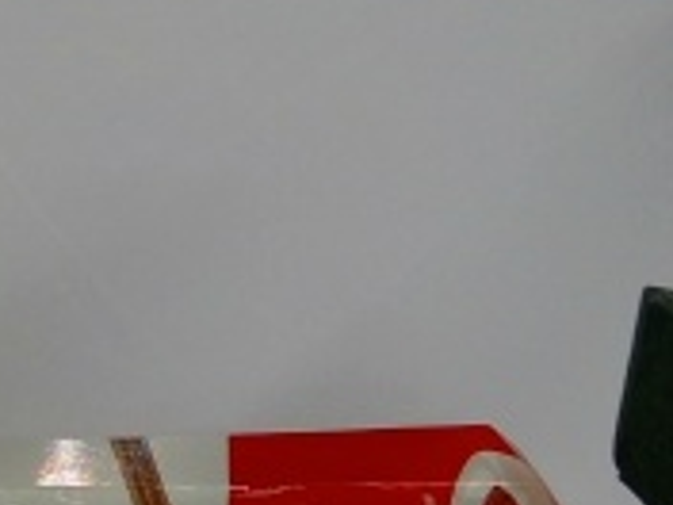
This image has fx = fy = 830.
Say which is more distant from the camera: the surface at (552, 277) or the surface at (86, 28). the surface at (86, 28)
What is the depth separation between the surface at (59, 319) and the surface at (598, 47), the farther of the two? 86 millimetres
depth check: the surface at (659, 357) vs the surface at (139, 135), which is farther the surface at (139, 135)
How far away does the surface at (583, 66) sit from the point where this was shot? 268 millimetres
